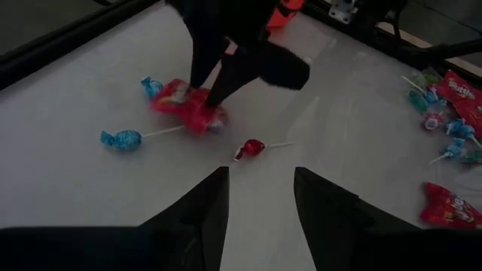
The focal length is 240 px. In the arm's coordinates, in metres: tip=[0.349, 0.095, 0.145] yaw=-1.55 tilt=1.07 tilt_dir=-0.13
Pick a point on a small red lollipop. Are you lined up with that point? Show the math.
Small red lollipop: at (250, 147)
Spot straight below the gripper: (211, 259)
Gap right in the picture ≈ 0.030 m
Gap up in the picture ≈ 0.113 m
Picture right, in the arm's axes = (cos(yaw), sin(yaw)) = (cos(-1.55), sin(-1.55)) = (0.021, -1.000)
Picture up, in the arm's axes = (-sin(yaw), cos(yaw)) = (1.000, 0.021)
Move = gap right × picture right + gap up × picture up = 0.030 × (0.021, -1.000) + 0.113 × (1.000, 0.021) = (0.114, -0.028) m
Target = tip + move = (0.349, 0.095) + (0.114, -0.028) = (0.463, 0.067) m
Length of the move = √(0.114² + (-0.028)²) = 0.117 m
Lined up (within 0.02 m)? 0.117 ≥ 0.02, so no
